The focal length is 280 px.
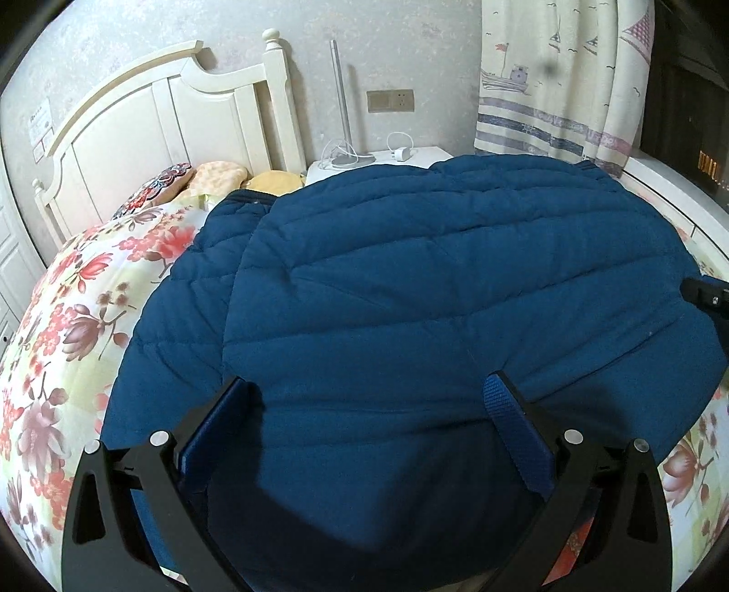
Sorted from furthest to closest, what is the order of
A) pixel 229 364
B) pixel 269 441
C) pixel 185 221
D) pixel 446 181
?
pixel 185 221
pixel 446 181
pixel 229 364
pixel 269 441

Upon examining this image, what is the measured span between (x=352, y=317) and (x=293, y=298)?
32 millimetres

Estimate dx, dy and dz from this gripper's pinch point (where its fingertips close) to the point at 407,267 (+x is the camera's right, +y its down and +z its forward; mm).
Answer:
(20, -51, 3)

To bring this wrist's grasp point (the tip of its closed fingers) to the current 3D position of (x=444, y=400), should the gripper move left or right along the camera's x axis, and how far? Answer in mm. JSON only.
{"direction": "right", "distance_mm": 29}

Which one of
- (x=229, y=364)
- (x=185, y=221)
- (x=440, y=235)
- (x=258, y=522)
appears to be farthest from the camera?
(x=185, y=221)

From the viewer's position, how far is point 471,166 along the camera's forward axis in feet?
0.733

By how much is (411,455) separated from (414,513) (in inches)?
0.85

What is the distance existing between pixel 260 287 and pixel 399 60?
1061 millimetres

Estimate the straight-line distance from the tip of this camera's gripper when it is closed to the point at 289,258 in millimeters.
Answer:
77

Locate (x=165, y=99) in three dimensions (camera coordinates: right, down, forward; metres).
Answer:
(-0.746, -0.749, 0.629)

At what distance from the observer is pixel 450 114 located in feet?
2.935

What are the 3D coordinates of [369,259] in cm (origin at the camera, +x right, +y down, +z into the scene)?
(0.1, -2.1, 14.1)

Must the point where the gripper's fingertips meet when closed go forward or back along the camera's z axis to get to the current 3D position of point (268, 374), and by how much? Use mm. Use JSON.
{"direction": "back", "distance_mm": 21}

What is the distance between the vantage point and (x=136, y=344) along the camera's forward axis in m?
0.123

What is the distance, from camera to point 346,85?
31.20 inches

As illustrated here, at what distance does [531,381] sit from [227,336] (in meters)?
0.138

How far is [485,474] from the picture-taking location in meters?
0.081

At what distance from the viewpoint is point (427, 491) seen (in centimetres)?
7.7

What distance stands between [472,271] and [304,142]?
40.37 inches

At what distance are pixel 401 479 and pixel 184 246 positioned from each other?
0.342 meters

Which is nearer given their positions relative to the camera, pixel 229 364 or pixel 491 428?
pixel 491 428

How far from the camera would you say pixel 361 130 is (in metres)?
0.920

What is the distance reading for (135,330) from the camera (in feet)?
0.432

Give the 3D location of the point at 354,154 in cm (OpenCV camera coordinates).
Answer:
(-4.3, -52.0, 90.0)

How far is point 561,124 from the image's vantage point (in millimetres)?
477

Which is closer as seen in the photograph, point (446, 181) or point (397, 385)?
point (397, 385)

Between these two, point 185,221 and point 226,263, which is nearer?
point 226,263
